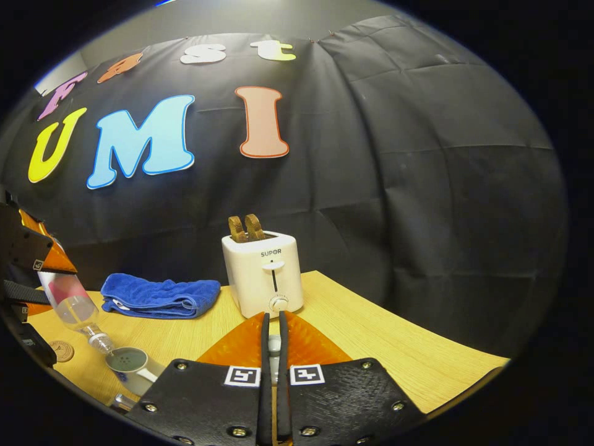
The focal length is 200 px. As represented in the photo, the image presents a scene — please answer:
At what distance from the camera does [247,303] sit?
317mm

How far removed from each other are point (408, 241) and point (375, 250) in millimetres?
117

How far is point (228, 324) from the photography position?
313 millimetres

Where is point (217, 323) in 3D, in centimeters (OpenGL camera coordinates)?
(-14.7, -22.1, -31.4)

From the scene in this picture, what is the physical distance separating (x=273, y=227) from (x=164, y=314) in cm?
40.0

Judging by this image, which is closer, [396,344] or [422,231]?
[396,344]

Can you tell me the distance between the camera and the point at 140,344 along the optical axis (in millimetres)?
190

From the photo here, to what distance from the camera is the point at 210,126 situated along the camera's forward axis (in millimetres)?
476

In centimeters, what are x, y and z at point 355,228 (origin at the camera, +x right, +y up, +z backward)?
(18.1, -2.0, -59.2)

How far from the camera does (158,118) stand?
0.401 metres

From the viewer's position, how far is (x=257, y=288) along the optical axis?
0.315 metres

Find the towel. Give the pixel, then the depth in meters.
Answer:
(159, 296), 0.358 meters

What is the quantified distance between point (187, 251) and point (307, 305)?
353 millimetres

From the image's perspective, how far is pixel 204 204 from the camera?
48.8cm

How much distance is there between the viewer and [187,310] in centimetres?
32.5

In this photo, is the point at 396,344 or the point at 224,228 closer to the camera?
the point at 396,344

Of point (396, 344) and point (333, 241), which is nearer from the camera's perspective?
point (396, 344)

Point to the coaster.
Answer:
(61, 351)

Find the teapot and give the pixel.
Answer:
(132, 365)

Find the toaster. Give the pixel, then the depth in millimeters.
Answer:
(263, 272), 317 millimeters

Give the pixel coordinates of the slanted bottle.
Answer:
(73, 303)

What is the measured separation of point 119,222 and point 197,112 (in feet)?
1.418
